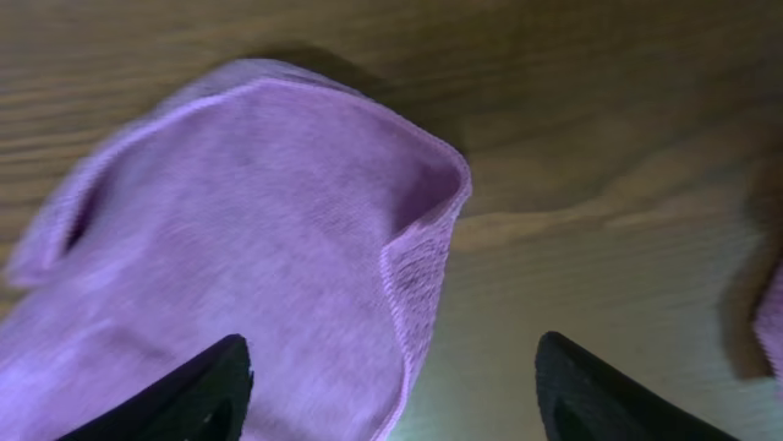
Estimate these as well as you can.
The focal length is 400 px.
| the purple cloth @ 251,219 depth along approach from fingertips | 10 centimeters |
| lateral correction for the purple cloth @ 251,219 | left |
